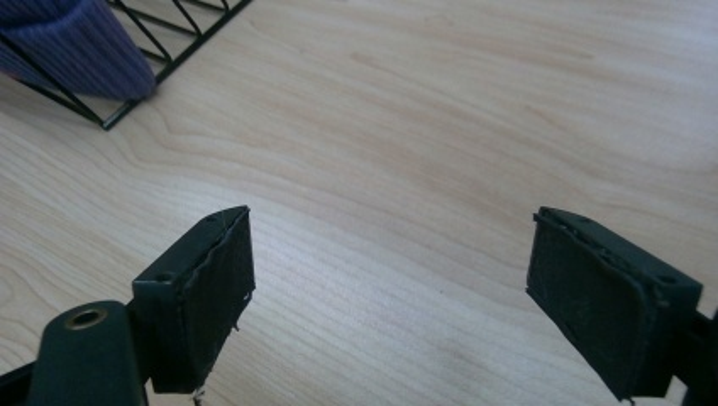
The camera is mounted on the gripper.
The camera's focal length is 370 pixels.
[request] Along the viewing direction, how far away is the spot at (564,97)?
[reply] 21.8 centimetres, roughly.
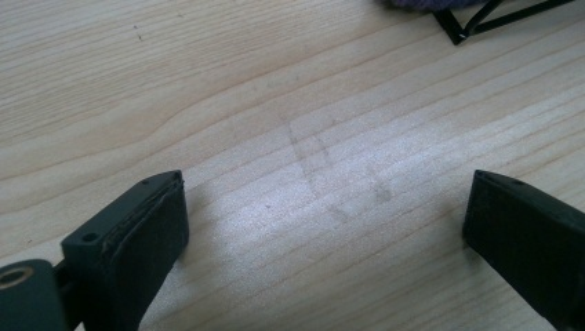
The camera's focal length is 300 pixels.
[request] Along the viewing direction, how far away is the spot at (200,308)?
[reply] 9.6 centimetres, roughly.
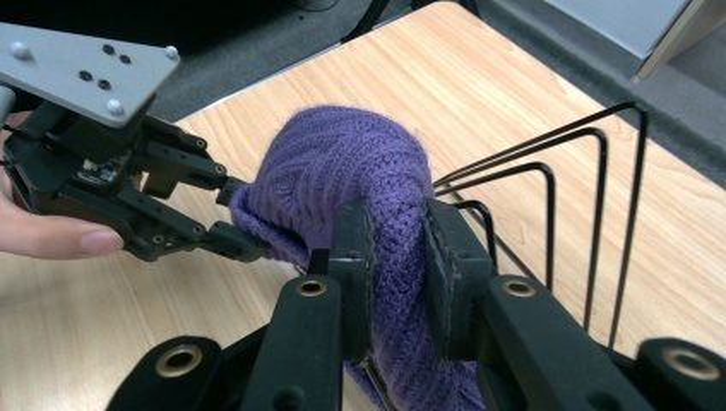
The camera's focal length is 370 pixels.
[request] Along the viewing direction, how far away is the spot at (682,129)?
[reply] 112.6 centimetres, roughly.
